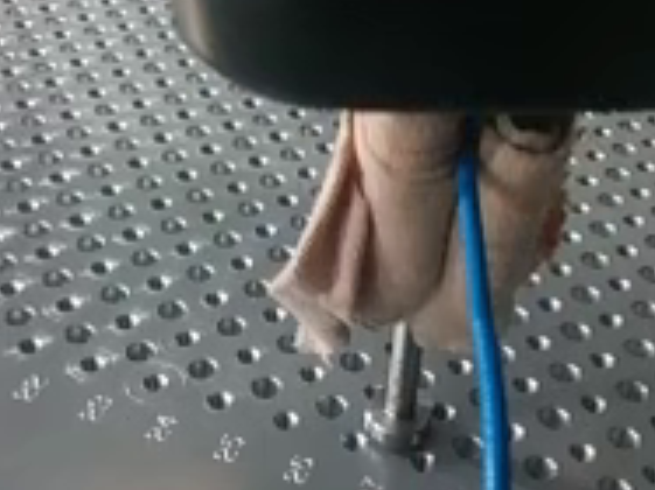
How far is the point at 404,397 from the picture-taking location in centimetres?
28.5

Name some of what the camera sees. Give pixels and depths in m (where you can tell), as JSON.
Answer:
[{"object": "blue cable", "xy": [495, 432]}, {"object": "thin metal post", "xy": [397, 390], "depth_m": 0.284}]

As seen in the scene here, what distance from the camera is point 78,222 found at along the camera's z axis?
371mm

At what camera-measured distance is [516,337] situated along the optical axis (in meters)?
0.329

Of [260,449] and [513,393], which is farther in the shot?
[513,393]

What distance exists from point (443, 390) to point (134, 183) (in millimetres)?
145

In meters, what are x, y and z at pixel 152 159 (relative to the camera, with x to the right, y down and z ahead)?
(-0.066, -0.032, 0.402)

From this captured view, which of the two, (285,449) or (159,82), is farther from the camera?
(159,82)

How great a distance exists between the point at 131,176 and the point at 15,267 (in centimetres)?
6.3

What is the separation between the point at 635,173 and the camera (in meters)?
0.409

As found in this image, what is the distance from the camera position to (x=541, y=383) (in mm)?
313

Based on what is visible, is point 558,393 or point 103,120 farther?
point 103,120

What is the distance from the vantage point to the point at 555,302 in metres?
0.345

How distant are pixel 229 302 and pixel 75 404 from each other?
6.0 centimetres

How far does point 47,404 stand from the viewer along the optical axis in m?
0.298

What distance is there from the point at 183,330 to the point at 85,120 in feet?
0.434

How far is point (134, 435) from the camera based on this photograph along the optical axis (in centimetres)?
29.0

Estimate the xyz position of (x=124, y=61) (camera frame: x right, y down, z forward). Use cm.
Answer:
(-8.8, -8.0, 46.5)
